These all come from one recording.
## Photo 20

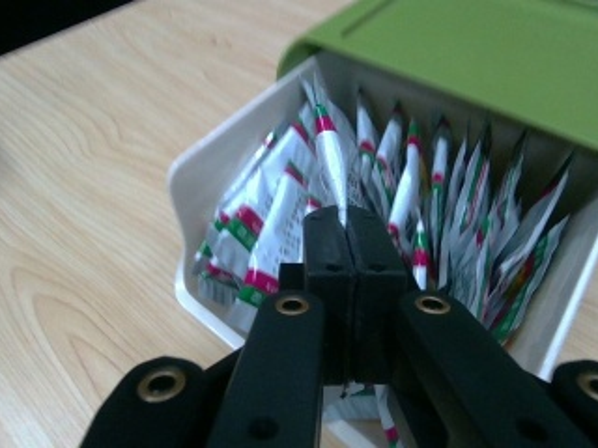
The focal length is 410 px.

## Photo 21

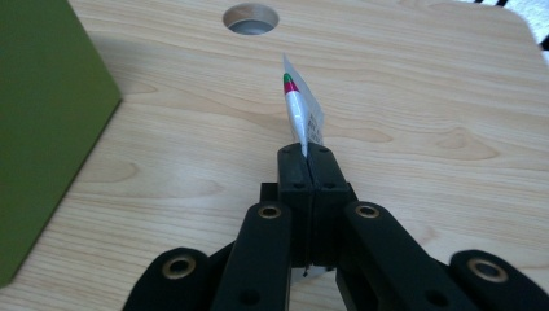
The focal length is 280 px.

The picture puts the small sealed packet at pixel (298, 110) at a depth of 11.7cm.
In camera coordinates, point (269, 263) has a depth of 5.6cm.
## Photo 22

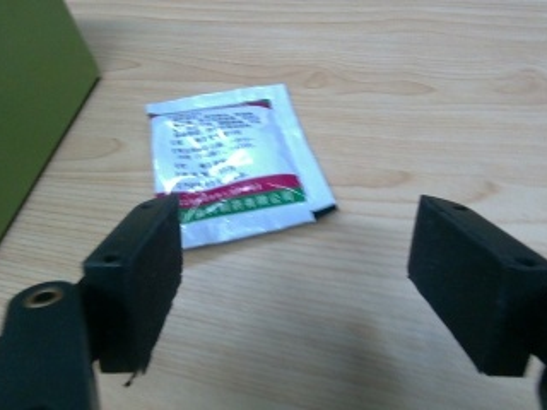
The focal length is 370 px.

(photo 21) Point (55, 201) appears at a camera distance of 14.5cm.
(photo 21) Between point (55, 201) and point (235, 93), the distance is 12.2cm.
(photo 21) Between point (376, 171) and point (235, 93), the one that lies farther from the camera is point (235, 93).
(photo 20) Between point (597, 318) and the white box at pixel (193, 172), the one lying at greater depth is point (597, 318).
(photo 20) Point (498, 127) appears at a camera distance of 18.9cm.
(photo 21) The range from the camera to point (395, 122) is 19.0cm.
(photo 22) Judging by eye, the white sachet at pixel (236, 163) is 15.7cm from the camera.
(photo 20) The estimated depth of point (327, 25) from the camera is 18.5cm.
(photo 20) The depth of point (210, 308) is 18.3cm.
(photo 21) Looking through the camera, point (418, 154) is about 17.6cm away.
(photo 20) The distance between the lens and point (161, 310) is 23.5cm.
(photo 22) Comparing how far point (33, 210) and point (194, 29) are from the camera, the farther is point (194, 29).
